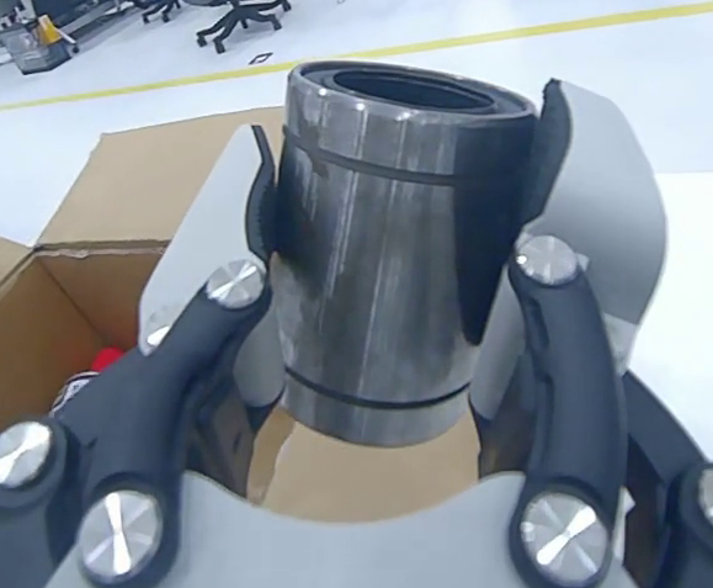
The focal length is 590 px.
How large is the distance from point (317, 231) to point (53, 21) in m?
5.772

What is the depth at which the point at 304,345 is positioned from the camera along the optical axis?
11.6 cm

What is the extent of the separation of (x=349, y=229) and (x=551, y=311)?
36 millimetres

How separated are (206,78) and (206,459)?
3.462m

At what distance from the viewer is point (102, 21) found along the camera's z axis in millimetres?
5095

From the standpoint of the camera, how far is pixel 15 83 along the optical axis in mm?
4602

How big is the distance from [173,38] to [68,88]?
32.05 inches

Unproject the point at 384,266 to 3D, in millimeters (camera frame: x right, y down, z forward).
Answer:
(4, -4, 102)

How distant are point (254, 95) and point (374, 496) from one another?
281.3 centimetres

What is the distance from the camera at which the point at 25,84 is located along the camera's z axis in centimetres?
450.9

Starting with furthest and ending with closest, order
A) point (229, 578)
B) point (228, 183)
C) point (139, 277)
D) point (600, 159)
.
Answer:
point (139, 277), point (228, 183), point (600, 159), point (229, 578)

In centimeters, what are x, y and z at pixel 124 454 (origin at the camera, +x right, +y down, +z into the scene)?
(-2.7, 1.8, 7.4)

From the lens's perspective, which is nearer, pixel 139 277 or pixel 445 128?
pixel 445 128

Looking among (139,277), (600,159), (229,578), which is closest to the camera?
(229,578)

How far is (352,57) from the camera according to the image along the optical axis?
2758mm

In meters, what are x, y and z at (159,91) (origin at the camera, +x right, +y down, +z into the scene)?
(-1.201, -1.143, 3.294)

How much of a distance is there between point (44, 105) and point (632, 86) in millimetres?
3758

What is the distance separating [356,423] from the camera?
0.118m

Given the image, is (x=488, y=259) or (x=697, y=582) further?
(x=488, y=259)

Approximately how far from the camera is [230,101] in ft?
9.268

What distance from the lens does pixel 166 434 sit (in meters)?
0.078

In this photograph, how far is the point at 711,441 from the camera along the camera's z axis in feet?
1.204
